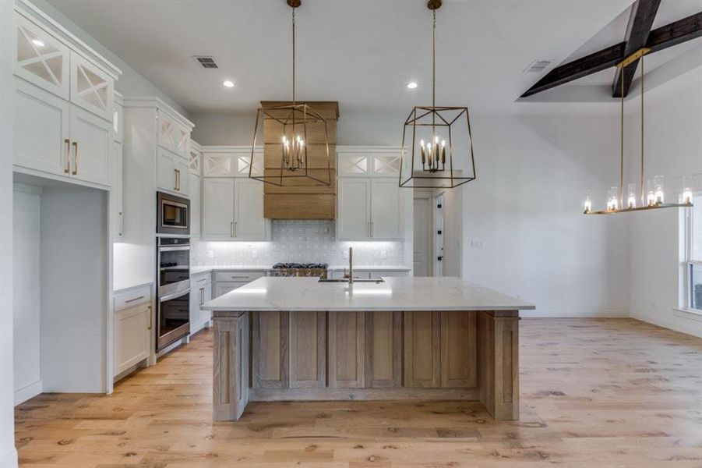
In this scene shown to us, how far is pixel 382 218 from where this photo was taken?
522 cm

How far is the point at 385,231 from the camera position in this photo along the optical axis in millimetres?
5223

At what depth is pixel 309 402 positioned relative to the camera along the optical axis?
9.02ft

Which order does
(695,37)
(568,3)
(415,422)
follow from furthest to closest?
(695,37)
(568,3)
(415,422)

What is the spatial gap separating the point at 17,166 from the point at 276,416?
239 centimetres

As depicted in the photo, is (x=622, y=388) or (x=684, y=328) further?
(x=684, y=328)

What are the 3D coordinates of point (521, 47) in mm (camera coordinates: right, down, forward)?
(1817, -1979, 3615)

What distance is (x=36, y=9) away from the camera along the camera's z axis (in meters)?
2.18

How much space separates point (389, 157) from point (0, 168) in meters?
4.29

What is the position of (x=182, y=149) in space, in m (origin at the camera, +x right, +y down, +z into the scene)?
(-2.10, -1.06, 4.25)

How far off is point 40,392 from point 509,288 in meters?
5.99

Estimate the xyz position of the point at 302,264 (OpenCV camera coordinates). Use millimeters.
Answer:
(-740, 471, 5199)

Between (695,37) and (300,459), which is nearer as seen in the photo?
(300,459)

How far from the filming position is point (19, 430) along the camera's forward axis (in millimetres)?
2352

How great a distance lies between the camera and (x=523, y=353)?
3914 mm

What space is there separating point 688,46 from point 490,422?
4.91 metres

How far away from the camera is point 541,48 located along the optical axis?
3629 millimetres

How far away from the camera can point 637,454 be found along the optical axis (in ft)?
6.95

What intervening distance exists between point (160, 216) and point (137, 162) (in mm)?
603

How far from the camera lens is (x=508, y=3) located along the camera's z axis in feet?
9.55

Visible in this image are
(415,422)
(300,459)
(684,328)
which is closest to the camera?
(300,459)

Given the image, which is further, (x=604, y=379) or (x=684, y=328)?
(x=684, y=328)

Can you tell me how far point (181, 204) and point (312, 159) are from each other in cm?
190
